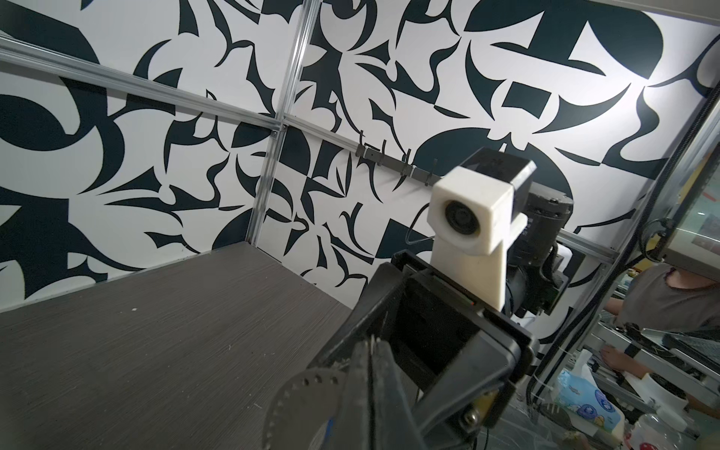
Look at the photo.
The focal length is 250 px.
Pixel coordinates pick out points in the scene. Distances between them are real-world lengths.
line length the spot at pixel (214, 189) to the spot at pixel (368, 141) = 49.0 cm.
depth of the spot at pixel (214, 189) = 76.0 cm.
the spot at pixel (441, 53) distance from viewpoint = 69.0 cm.
estimated depth of the spot at pixel (91, 134) = 47.5 cm.
line length the spot at pixel (291, 33) to the spot at pixel (441, 53) = 47.1 cm.
the spot at pixel (291, 33) camera distance = 79.1 cm.
viewer distance to the spot at pixel (368, 141) = 78.8 cm.
